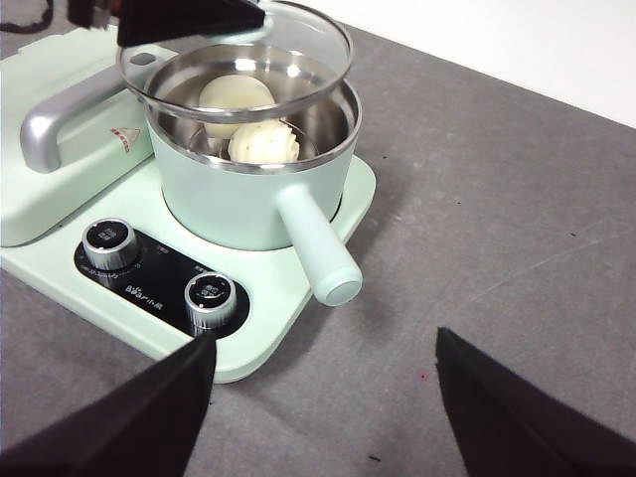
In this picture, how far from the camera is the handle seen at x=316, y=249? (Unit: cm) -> Roughly 27.1 cm.
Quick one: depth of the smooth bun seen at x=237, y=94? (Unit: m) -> Roughly 0.355 m.
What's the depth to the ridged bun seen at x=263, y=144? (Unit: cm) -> Roughly 33.1 cm.
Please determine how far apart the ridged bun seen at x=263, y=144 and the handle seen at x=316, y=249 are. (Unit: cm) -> Roughly 10.5 cm.
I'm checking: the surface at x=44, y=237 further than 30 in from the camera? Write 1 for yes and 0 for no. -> 0
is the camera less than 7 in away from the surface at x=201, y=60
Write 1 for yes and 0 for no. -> 0
